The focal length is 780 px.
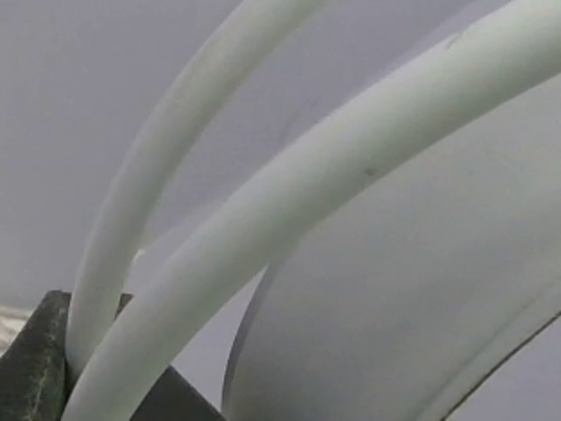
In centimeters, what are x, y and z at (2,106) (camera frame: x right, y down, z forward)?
(-25.0, -9.4, 66.8)

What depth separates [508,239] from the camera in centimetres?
9.0

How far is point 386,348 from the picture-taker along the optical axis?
0.10 m

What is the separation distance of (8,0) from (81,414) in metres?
0.56

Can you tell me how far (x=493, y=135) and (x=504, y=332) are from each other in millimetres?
22

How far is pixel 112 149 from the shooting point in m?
0.79

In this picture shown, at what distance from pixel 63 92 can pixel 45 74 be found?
33 mm

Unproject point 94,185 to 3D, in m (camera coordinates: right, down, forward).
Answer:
(-0.204, -0.027, 0.824)

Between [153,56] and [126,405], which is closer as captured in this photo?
[126,405]

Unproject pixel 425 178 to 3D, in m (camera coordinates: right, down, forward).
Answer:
(0.016, -0.004, 0.096)

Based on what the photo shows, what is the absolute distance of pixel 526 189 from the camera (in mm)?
90

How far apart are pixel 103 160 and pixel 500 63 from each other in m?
0.76

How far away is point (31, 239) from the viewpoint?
33.48 inches

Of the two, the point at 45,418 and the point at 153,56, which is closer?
the point at 45,418

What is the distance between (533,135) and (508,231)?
1.1 cm

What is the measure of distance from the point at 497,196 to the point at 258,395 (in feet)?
0.14

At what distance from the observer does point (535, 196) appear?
8.9cm

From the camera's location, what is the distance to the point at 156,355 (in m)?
0.08

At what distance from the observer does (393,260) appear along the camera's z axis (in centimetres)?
9.8

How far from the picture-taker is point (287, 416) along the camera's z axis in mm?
107
